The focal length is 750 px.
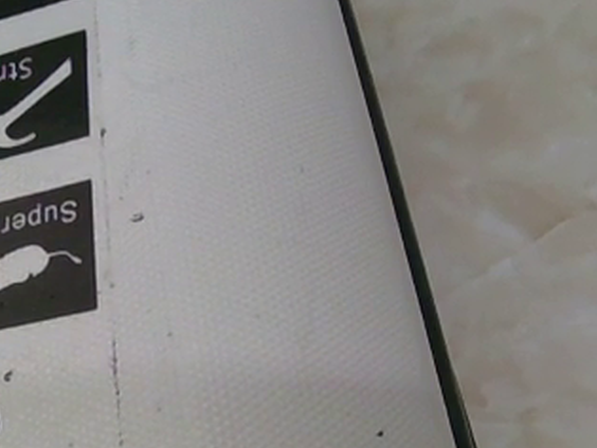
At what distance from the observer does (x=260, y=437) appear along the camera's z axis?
0.102 m

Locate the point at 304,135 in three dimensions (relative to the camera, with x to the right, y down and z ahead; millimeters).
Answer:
(1, -14, 121)

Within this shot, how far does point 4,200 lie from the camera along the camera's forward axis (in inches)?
4.58

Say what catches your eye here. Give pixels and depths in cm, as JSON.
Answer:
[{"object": "black square logo stickers", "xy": [12, 274], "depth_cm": 11.2}]

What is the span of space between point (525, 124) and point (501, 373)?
0.117 m

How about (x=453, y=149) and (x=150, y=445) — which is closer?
(x=150, y=445)

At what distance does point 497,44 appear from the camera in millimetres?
374

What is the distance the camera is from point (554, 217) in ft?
1.074

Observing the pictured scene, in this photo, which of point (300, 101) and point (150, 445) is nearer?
point (150, 445)

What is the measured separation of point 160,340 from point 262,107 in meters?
0.041

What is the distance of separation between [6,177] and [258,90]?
43mm

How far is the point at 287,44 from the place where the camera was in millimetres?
128

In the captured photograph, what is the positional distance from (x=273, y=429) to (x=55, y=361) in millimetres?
33

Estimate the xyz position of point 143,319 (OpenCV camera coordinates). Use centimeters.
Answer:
(-2.3, 1.4, 10.8)

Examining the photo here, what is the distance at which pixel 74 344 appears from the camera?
0.350 feet

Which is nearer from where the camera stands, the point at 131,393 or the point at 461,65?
the point at 131,393

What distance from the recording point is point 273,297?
11.0 centimetres

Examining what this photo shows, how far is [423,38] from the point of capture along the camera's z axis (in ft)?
1.259
